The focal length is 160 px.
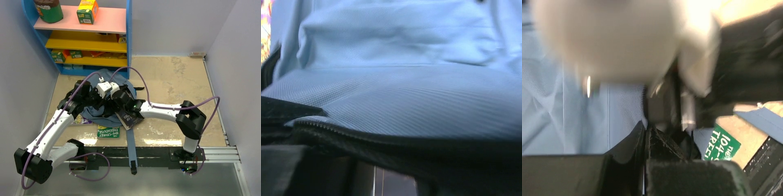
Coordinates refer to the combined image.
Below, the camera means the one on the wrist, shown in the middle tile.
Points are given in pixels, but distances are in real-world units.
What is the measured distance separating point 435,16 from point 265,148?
19.5cm

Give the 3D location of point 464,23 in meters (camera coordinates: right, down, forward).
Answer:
(0.081, -0.090, 0.186)

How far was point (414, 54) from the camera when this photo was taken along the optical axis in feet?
0.60

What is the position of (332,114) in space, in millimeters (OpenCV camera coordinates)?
(-32, 7, 81)

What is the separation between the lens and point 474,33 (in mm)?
187

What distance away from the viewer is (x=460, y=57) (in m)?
0.18

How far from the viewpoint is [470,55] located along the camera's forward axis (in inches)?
7.22

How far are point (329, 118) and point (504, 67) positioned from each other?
19.2cm

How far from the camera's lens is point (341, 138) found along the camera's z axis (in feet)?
0.20

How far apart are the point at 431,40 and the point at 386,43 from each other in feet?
0.17

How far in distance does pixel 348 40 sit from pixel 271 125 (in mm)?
139

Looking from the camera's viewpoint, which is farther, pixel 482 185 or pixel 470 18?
pixel 470 18

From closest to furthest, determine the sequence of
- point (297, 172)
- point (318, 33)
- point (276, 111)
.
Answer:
1. point (297, 172)
2. point (276, 111)
3. point (318, 33)

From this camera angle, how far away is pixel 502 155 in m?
0.03

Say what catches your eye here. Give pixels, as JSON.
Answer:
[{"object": "black zip", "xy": [334, 129]}]

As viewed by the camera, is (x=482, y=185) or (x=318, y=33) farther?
(x=318, y=33)

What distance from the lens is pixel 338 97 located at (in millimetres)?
98

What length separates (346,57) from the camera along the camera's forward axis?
17.7 centimetres
